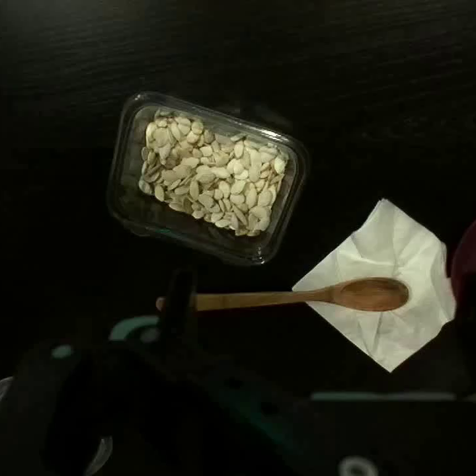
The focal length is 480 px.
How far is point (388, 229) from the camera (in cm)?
52.7
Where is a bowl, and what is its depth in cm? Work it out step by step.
Pixel: (142, 213)
Opposite edges: (114, 153), (293, 208)
Apparent span = sqrt((293 - 114)**2 + (208 - 153)**2) = 187 px
Actual span ~ 19.1 cm
Distance from the camera = focal length * actual span / apparent span = 480 * 19.1 / 187 = 49.0 cm
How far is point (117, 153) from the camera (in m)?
0.494
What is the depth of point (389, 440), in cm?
8.4
